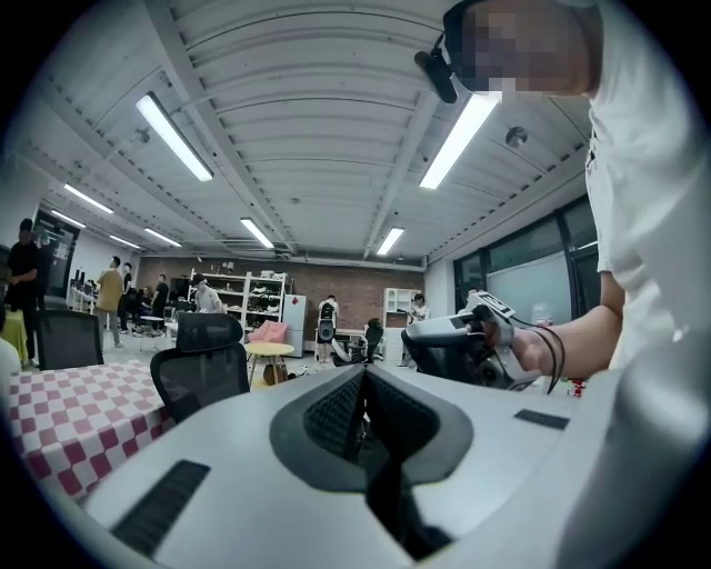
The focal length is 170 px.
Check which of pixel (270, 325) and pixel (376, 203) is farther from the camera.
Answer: Pixel (270, 325).
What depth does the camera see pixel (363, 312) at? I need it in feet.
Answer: 15.2 feet.
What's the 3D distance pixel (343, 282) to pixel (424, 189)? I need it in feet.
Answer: 10.5 feet.
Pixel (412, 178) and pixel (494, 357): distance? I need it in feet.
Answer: 7.7 feet.
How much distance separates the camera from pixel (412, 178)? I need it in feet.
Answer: 6.3 feet.
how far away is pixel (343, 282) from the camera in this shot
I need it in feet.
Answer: 15.4 feet.
